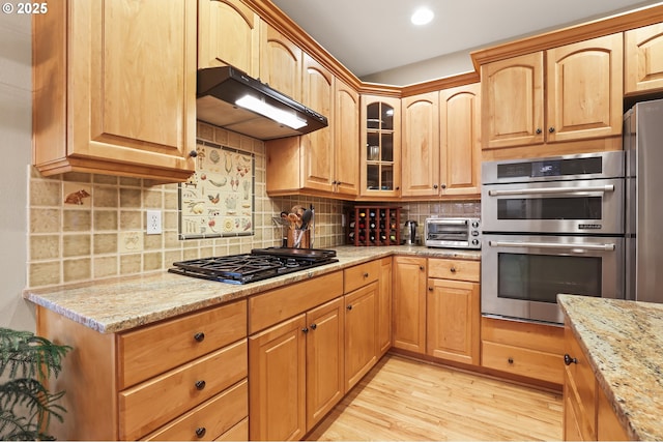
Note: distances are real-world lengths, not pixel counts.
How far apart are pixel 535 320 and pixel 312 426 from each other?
1.64 metres

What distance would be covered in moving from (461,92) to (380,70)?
0.99m

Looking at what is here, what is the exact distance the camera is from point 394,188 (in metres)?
2.91

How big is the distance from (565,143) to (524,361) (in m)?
1.53

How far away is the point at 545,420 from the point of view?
1854 millimetres

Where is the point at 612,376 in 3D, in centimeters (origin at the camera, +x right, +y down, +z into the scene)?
(53, 30, 59)

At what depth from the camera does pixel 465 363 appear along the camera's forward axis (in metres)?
2.39

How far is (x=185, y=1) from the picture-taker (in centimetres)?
134

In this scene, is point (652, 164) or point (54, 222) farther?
point (652, 164)

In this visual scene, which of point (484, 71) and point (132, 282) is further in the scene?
point (484, 71)

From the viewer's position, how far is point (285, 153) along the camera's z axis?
7.18 ft

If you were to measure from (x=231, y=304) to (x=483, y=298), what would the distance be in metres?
1.88

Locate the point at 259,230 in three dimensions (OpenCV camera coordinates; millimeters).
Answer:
(-507, 66, 2191)

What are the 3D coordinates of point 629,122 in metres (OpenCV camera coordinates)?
(1.79, -0.59, 1.87)

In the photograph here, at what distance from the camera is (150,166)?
48.8 inches

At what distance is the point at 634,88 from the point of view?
1.92 meters

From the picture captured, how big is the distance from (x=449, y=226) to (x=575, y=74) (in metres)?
1.32

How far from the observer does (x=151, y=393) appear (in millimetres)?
919

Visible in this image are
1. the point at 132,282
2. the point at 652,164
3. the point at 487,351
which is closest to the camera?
the point at 132,282

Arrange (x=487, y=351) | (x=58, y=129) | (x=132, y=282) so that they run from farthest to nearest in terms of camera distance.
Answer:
(x=487, y=351) → (x=132, y=282) → (x=58, y=129)

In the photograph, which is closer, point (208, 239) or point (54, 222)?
point (54, 222)

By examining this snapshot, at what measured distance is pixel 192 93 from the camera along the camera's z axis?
139 cm

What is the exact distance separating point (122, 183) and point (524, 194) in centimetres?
240
